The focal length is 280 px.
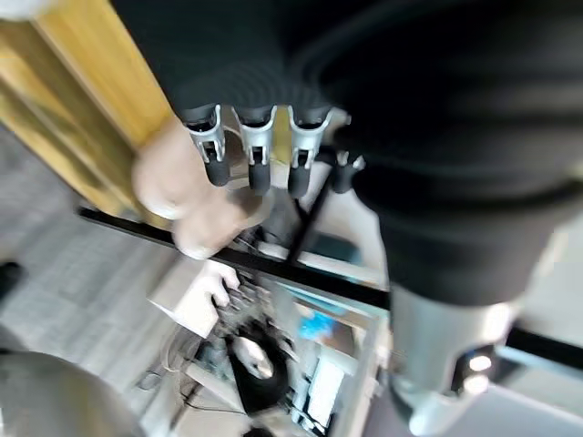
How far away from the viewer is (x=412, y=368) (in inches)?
6.57

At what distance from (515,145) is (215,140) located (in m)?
0.123

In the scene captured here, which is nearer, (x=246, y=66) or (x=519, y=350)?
(x=246, y=66)

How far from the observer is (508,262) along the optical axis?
0.290 feet

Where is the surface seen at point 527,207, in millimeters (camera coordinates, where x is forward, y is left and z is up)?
(71, -58, 7)

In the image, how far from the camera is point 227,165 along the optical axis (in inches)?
6.75

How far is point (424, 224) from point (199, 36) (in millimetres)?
62

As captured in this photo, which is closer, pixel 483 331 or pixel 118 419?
pixel 483 331

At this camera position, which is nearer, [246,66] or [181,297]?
[246,66]

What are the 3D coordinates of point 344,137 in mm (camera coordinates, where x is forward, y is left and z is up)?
(70, -12, 24)

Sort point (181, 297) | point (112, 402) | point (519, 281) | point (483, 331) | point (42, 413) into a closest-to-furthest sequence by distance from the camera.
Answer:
point (519, 281), point (483, 331), point (42, 413), point (112, 402), point (181, 297)

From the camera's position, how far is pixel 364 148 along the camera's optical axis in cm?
6.4

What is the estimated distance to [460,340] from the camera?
5.07 inches

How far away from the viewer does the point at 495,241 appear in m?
0.066

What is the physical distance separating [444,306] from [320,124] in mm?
91

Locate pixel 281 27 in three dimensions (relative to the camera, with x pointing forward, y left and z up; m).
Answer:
(0.051, 0.003, 0.037)

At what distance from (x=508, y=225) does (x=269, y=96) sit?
7.0cm

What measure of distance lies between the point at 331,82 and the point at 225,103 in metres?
0.034

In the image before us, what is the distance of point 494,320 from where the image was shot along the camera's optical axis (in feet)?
0.385

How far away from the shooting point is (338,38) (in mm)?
55

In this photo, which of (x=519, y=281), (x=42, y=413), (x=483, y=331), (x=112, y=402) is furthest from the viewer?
(x=112, y=402)

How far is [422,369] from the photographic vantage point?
6.36 inches

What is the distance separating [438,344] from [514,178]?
0.328 feet
